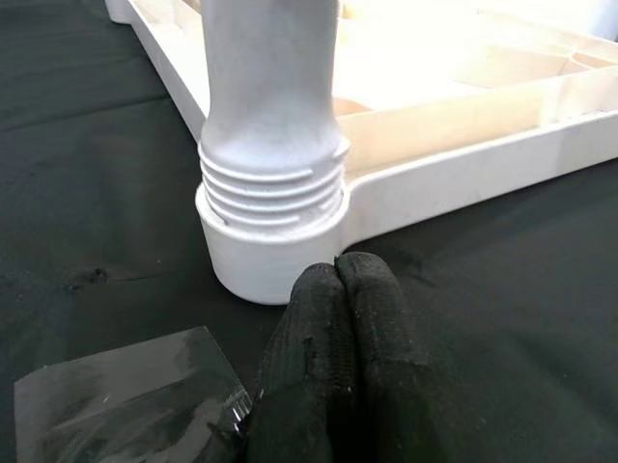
The spot at [357, 346] is how far from the camera?

Roughly 6.8 centimeters from the viewpoint.

From the camera, how far is the spot at [503, 289]?

Maybe 17.2 centimeters.

i need the depth for the spot at [61, 341]

It's 13.9 centimeters away.

